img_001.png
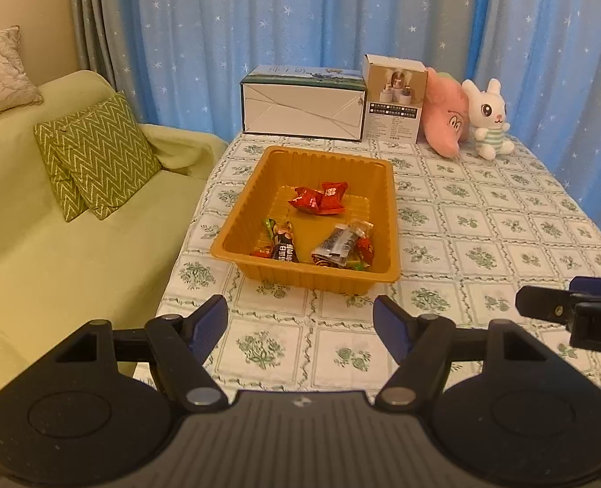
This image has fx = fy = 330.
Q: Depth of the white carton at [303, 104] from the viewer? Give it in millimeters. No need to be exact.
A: 674
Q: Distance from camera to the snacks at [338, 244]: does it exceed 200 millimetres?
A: Yes
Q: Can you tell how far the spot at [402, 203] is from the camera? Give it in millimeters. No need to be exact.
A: 552
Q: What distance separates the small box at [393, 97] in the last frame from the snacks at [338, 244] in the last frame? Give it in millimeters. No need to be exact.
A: 427
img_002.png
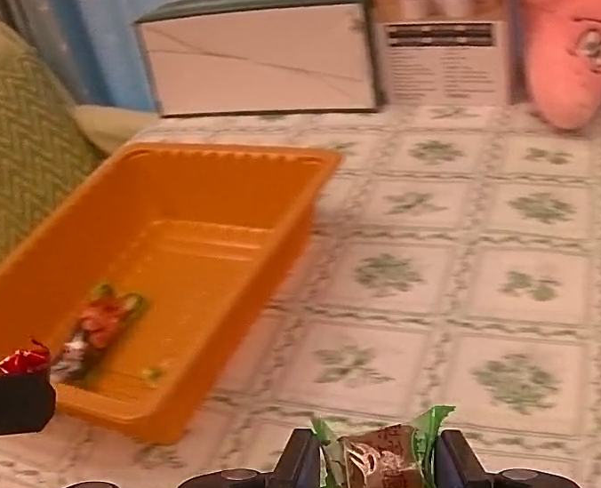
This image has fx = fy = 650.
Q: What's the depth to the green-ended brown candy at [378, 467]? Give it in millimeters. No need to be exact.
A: 129
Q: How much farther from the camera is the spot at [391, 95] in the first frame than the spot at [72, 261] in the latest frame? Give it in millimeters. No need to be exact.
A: 141
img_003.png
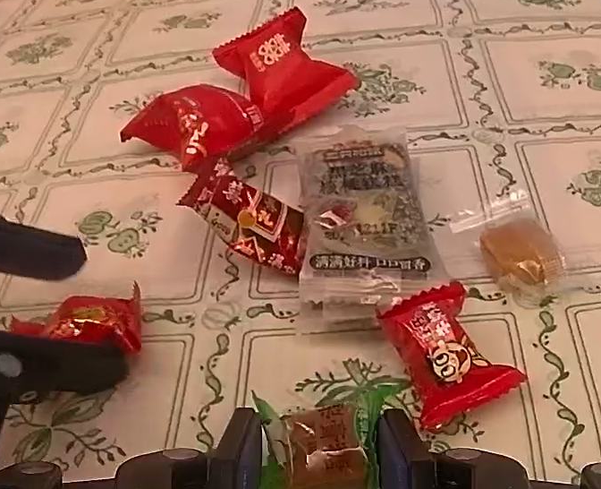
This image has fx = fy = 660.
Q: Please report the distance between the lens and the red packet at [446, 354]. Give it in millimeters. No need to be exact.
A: 173
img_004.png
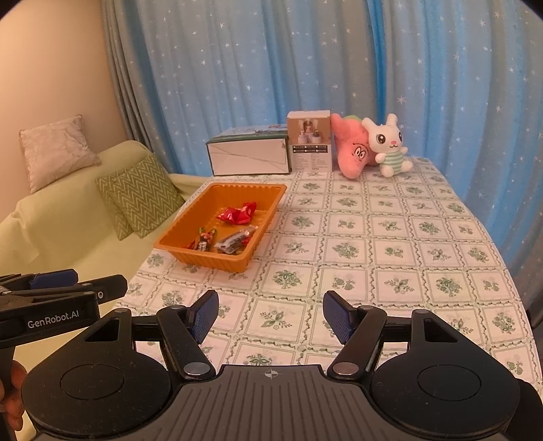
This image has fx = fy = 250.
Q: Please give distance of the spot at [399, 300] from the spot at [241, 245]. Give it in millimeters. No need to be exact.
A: 319
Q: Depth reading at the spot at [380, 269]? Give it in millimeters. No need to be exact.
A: 434
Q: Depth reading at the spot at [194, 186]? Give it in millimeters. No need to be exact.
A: 1358
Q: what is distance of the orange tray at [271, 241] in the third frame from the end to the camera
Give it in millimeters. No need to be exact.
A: 421
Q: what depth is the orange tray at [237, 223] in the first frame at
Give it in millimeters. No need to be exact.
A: 416
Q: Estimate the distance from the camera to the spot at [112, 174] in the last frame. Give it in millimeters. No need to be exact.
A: 1195
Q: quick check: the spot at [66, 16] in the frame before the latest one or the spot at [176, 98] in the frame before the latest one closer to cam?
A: spot at [176, 98] in the frame before the latest one
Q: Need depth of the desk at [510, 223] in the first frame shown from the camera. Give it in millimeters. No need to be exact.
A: 518
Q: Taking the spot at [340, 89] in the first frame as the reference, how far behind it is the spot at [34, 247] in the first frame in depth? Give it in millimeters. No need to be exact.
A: 234
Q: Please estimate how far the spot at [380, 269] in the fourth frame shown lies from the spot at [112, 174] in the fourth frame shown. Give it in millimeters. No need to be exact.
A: 1388
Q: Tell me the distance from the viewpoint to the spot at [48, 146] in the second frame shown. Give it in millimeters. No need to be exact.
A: 1310
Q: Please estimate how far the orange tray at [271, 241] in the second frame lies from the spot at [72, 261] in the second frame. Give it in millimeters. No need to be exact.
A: 192
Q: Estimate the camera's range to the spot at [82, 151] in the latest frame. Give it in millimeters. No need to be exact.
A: 1061
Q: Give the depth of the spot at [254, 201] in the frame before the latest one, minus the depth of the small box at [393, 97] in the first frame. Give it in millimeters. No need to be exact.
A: -438
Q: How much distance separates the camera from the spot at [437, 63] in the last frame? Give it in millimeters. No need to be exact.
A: 602
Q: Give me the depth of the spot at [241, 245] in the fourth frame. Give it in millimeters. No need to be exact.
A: 515
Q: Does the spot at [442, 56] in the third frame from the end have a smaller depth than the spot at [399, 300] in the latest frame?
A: No
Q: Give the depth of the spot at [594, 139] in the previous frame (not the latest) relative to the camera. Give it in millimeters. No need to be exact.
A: 255
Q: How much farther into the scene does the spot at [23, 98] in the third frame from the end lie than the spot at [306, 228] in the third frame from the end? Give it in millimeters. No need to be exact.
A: 797
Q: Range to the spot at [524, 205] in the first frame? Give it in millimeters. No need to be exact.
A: 555
